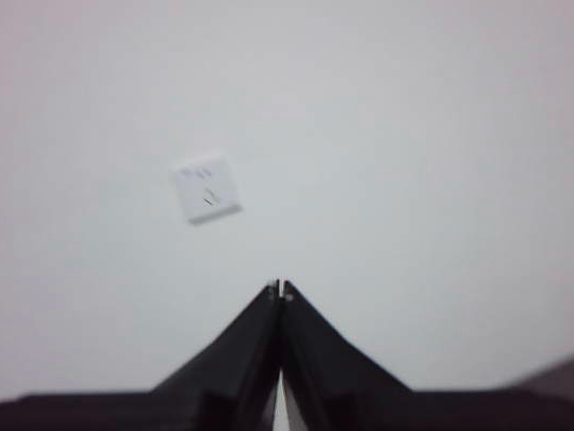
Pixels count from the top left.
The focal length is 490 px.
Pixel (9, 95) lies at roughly 72 cm from the camera.
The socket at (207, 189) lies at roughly 76 cm from the camera.
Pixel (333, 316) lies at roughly 83 cm from the camera.
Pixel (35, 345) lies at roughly 73 cm from the camera.
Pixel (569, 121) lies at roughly 88 cm from the camera.
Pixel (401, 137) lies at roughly 83 cm from the camera.
